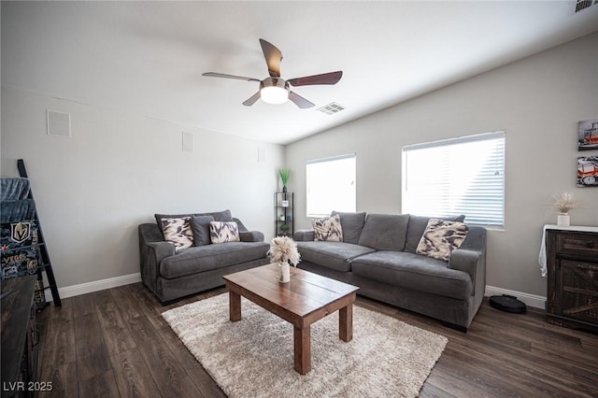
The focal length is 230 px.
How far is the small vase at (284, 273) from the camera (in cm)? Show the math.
Edge pixels: (284, 261), (285, 283)
Actual size ≈ 19.9 cm
Size in the image = √((285 − 284)² + (283 − 261)²) = 22 px
Depth = focal length × actual size ÷ size in the image = 230 × 19.9 ÷ 22 = 208.0 cm
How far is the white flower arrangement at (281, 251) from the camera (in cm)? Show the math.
Edge pixels: (267, 254), (300, 254)
Actual size ≈ 30.0 cm
Size in the image = 300 − 267 = 33 px
Depth = focal length × actual size ÷ size in the image = 230 × 30.0 ÷ 33 = 209.1 cm
